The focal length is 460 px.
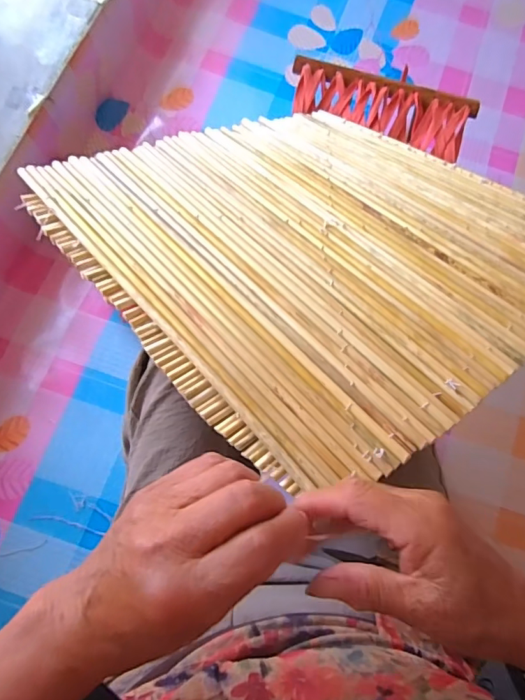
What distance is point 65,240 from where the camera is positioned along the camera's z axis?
1.557ft

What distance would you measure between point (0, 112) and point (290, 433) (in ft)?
2.43

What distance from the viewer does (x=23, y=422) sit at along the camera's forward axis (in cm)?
82.0

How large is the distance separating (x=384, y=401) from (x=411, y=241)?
19.7 centimetres

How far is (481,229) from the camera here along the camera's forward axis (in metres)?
0.49

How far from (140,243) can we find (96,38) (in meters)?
0.60

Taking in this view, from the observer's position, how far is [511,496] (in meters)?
0.75

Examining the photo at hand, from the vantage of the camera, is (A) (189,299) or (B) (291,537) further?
(A) (189,299)

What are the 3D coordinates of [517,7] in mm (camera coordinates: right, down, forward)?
(571, -766, 999)

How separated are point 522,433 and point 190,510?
0.75 m

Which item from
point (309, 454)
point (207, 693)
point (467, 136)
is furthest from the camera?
point (467, 136)

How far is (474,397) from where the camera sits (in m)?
0.38

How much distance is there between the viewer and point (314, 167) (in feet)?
1.85

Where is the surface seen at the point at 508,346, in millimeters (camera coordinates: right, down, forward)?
(229, -3, 407)

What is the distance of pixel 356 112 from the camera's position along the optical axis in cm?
67.0

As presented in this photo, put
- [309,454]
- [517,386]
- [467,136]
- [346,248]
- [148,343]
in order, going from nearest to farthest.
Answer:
[309,454] < [148,343] < [346,248] < [517,386] < [467,136]

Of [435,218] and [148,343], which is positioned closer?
[148,343]

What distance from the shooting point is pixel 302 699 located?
0.834 ft

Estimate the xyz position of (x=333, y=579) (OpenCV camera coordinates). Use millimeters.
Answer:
(34, 108, 211)

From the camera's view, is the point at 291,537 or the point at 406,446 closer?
the point at 291,537

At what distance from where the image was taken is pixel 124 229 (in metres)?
0.48

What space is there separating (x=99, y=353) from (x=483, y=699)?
2.514 ft

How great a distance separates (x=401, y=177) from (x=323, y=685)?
1.709 feet
